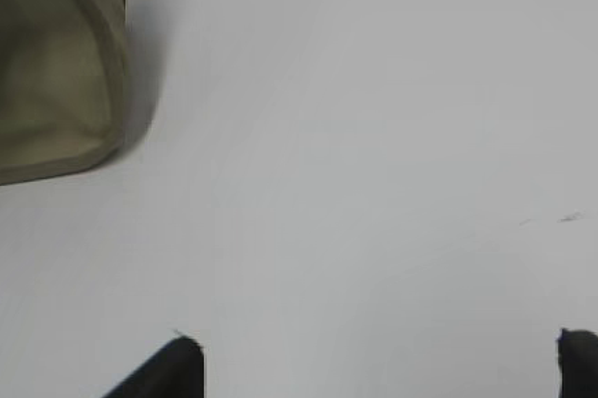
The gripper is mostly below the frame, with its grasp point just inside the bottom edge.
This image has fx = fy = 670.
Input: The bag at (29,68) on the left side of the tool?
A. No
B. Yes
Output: B.
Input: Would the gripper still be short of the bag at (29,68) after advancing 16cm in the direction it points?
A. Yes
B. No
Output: A.
